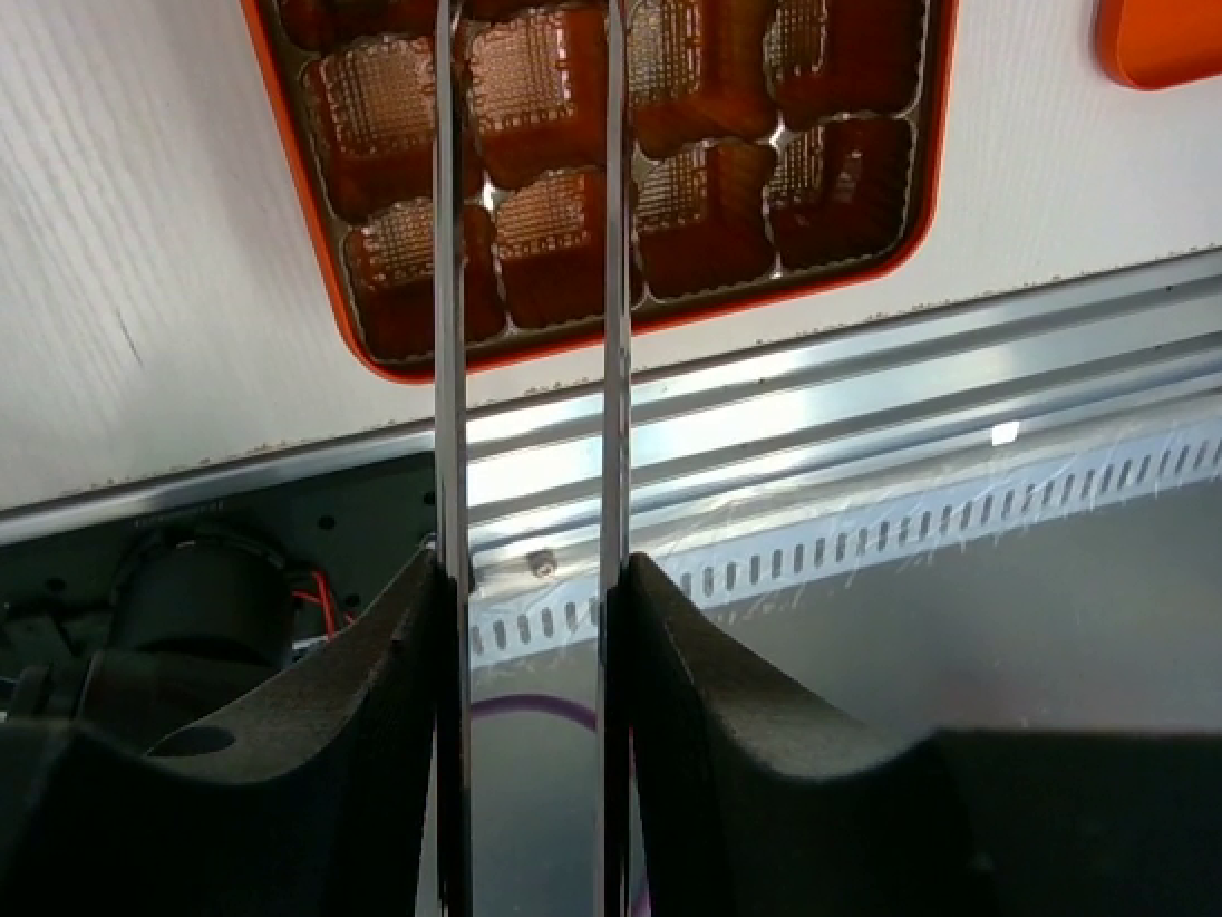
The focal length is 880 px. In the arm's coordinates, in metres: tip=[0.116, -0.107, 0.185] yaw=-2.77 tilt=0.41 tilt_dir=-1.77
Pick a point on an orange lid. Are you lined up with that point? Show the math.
Orange lid: pixel (1180, 14)
Where the gripper would land: (419, 268)
Error right in the image ≈ 0.278 m
Error up in the image ≈ 0.073 m
Image right, in the arm's axes = (cos(yaw), sin(yaw)) = (cos(-2.77), sin(-2.77)) = (-0.932, -0.363)
Image up, in the arm's axes = (-sin(yaw), cos(yaw)) = (0.363, -0.932)
Move = error right × image right + error up × image up = 0.278 × (-0.932, -0.363) + 0.073 × (0.363, -0.932) = (-0.233, -0.169) m
Target = tip + move = (0.116, -0.107) + (-0.233, -0.169) = (-0.117, -0.276) m
Distance to move = √((-0.233)² + (-0.169)²) = 0.288 m
Lined up (within 0.02 m)? 0.288 ≥ 0.02, so no
